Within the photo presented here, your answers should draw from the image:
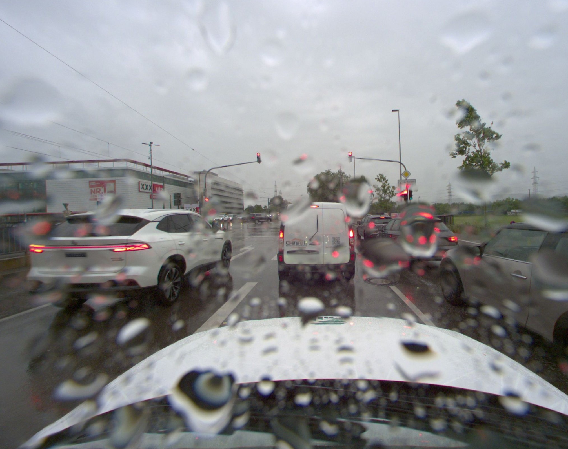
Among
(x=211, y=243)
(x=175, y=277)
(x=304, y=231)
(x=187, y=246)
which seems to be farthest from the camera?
(x=211, y=243)

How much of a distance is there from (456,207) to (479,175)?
5816 millimetres

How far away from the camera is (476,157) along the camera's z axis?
15.1 metres

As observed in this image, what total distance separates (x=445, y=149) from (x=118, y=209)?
73.3 feet

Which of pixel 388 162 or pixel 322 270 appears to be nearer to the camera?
pixel 322 270

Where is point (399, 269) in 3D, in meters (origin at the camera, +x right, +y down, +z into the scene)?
(3.09, 1.20, 7.02)

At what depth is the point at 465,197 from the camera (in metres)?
19.8

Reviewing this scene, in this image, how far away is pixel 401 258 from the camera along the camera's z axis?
7.10m

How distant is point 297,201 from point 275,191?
0.50m

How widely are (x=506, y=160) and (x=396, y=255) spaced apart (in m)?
12.0

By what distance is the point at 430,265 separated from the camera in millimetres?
6856

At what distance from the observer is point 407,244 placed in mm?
7025

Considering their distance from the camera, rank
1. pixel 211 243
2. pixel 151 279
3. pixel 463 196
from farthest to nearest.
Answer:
pixel 463 196
pixel 211 243
pixel 151 279

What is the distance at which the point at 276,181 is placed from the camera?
5.85 m

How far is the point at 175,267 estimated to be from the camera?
505cm

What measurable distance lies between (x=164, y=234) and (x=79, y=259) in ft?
3.95

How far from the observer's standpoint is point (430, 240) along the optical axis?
22.7ft

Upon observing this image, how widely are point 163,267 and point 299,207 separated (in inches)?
111

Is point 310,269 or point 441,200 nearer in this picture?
point 310,269

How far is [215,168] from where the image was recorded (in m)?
24.0

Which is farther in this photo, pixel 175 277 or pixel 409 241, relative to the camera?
pixel 409 241

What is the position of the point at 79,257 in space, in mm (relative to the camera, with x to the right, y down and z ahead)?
(-2631, 414, 3980)

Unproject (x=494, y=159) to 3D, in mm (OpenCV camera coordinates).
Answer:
(11727, -3574, 13755)
